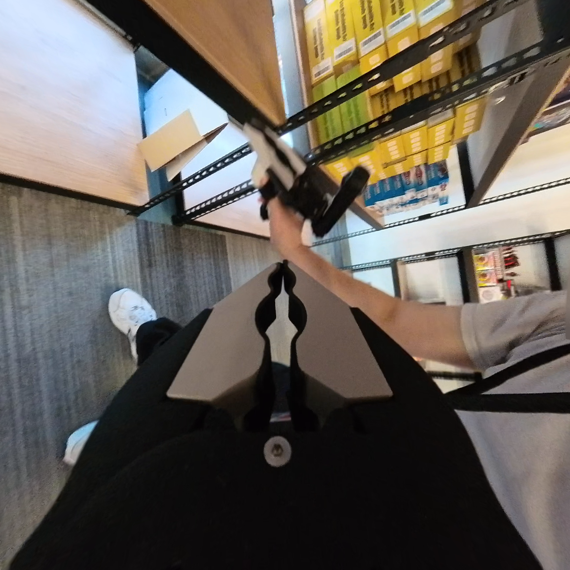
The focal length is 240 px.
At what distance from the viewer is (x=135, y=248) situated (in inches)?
34.53

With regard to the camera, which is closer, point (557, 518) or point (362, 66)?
point (557, 518)

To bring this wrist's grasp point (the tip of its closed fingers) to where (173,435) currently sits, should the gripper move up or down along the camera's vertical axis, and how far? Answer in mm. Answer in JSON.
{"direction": "down", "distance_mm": 50}

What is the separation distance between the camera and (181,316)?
0.997m

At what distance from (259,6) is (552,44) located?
1.838 feet

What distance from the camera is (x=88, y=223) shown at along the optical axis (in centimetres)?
76.5

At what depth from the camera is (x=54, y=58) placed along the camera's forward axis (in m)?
0.667

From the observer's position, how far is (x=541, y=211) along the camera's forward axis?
201.4 centimetres

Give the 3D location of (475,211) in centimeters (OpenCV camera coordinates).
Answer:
(178.0, -68.7, 223.5)

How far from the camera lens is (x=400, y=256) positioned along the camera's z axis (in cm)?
255.2

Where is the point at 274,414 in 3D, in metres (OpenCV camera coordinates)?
(-0.015, 0.178, 0.329)

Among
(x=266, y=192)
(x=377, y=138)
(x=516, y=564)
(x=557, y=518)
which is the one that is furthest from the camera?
(x=377, y=138)

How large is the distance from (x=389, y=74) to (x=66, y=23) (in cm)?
95.6

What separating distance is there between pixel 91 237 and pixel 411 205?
4.913 ft

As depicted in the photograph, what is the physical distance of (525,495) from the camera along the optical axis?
19.4 centimetres

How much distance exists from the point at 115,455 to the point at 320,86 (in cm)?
94.5

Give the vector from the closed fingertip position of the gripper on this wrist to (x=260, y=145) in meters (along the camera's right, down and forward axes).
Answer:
(-0.033, -0.178, 0.176)

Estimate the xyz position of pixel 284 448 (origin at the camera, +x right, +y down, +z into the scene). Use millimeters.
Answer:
(0, 35, 52)

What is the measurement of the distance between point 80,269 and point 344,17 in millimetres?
1069

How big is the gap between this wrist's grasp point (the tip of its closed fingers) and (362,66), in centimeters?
83.6

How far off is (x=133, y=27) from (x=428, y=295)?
2769 millimetres

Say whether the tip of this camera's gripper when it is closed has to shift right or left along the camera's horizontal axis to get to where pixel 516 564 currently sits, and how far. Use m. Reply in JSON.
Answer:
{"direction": "right", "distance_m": 0.039}

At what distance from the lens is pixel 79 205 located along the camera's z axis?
0.751 m

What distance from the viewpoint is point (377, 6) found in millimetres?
632

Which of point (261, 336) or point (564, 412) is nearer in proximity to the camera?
point (261, 336)

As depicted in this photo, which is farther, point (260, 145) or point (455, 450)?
point (260, 145)

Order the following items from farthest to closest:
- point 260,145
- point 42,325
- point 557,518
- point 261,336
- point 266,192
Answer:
point 42,325 → point 266,192 → point 260,145 → point 557,518 → point 261,336
